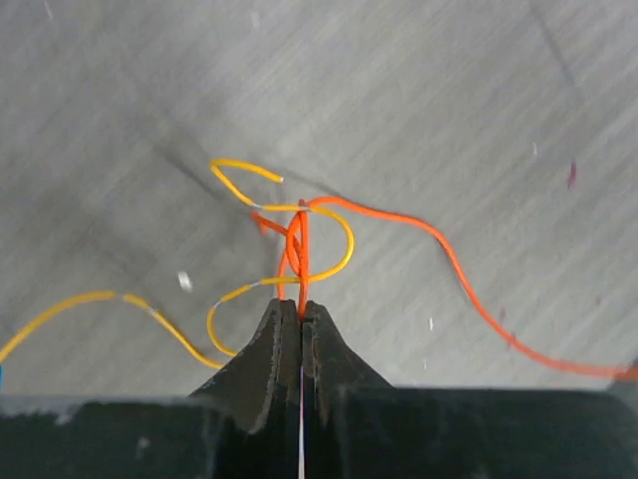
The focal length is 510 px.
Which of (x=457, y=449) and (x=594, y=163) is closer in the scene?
(x=457, y=449)

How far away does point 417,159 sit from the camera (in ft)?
0.573

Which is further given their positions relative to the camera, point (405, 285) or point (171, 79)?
point (405, 285)

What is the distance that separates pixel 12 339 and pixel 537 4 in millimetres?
199

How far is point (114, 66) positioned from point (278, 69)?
0.046 meters

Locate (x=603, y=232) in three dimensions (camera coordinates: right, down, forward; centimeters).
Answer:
(11.9, -0.3, 21.3)

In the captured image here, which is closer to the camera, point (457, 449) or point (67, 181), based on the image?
point (457, 449)

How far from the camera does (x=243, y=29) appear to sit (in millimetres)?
144

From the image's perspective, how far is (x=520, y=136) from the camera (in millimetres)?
184

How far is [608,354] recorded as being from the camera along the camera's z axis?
9.43 inches

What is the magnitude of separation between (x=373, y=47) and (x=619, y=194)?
12.5 centimetres

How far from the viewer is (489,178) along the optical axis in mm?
186

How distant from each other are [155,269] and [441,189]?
101 millimetres

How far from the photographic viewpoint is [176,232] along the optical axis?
0.513 feet

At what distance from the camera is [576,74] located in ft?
0.602

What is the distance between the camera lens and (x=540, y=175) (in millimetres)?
193

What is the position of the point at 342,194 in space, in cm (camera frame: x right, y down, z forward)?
(0.8, -1.5, 17.0)
